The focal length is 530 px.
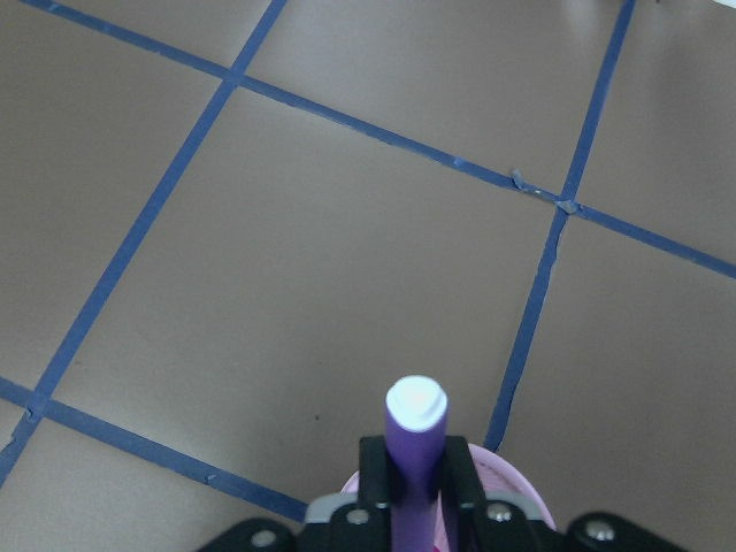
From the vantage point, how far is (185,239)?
0.329 metres

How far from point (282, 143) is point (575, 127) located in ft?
0.684

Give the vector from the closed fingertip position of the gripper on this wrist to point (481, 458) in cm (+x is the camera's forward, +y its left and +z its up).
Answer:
(5.0, -3.1, -1.3)

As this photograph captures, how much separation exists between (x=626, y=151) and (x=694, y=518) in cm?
24.0

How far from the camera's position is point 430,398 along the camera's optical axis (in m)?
0.135

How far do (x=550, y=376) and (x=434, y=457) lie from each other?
0.668ft

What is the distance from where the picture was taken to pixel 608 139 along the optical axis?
1.253 feet

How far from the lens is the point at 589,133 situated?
38.2cm

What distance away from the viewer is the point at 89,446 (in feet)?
0.941

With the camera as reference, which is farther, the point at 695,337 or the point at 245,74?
the point at 245,74

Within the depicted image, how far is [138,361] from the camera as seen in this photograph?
304 mm

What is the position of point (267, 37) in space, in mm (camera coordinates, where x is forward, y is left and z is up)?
(384, 75, 174)

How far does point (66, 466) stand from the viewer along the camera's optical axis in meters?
0.283

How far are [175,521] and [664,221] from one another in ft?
1.167

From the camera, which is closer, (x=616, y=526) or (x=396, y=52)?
(x=616, y=526)

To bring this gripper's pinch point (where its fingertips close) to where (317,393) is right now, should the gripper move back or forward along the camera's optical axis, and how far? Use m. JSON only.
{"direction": "forward", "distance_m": 0.146}

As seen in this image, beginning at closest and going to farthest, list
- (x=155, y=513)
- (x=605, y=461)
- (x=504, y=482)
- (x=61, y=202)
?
(x=504, y=482), (x=155, y=513), (x=605, y=461), (x=61, y=202)

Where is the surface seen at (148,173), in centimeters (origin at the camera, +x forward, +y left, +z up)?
(34.2, 14.2, 6.7)

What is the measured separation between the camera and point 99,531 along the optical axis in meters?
0.274

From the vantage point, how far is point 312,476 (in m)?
0.292

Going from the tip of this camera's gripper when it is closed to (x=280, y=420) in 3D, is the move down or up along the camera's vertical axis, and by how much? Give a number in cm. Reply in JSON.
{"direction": "down", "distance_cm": 2.3}

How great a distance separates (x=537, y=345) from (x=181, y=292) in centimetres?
21.8

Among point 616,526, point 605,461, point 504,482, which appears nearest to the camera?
point 616,526

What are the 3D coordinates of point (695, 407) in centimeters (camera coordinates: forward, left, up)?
(32.4, -19.7, -7.9)

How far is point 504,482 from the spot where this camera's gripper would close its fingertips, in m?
0.069

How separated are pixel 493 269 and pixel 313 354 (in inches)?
4.98

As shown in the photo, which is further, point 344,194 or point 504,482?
point 344,194
